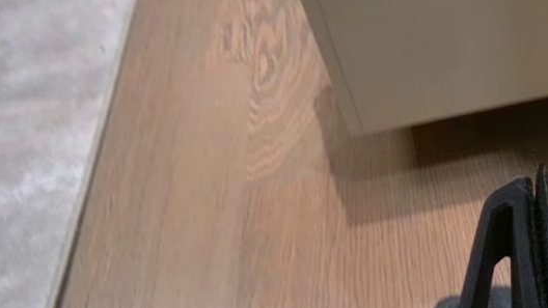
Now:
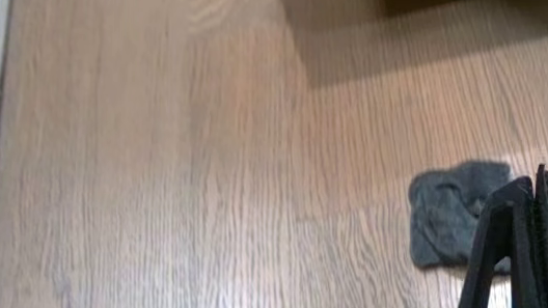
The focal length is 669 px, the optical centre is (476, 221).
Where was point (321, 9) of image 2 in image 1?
[361, 162]
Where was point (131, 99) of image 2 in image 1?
[191, 235]
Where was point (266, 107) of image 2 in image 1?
[308, 242]
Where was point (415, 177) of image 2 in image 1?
[439, 302]
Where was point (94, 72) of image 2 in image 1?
[162, 212]
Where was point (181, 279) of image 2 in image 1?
out of view
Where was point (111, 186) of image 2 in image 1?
out of view
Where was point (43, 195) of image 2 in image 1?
out of view
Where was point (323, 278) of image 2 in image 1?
out of view
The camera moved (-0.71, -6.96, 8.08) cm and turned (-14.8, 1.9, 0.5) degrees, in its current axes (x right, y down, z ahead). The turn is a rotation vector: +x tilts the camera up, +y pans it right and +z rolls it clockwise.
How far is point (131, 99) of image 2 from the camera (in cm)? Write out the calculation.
In image 1: (191, 235)
Lens distortion: small
Corrected for the turn = (191, 235) rotated by (14.8, -1.9, -0.5) degrees = (155, 61)
Parallax in y = 61 - 99 = -38 px
Pixels from centre = 61 - 221 = -160 px
Depth = (focal length × move down - pixels from centre × move ahead) / parallax = (669 × (-6.96) - (-160) × 8.08) / (-38) = (-4656.24 - (-1292.8)) / (-38) = -3363.44 / (-38) = 88.5 cm
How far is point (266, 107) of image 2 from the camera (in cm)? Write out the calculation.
In image 1: (308, 242)
Lens distortion: small
Corrected for the turn = (308, 242) rotated by (14.8, -1.9, -0.5) degrees = (279, 68)
Parallax in y = 68 - 107 = -39 px
Pixels from centre = 68 - 221 = -153 px
Depth = (focal length × move down - pixels from centre × move ahead) / parallax = (669 × (-6.96) - (-153) × 8.08) / (-39) = (-4656.24 - (-1236.24)) / (-39) = -3420 / (-39) = 87.7 cm
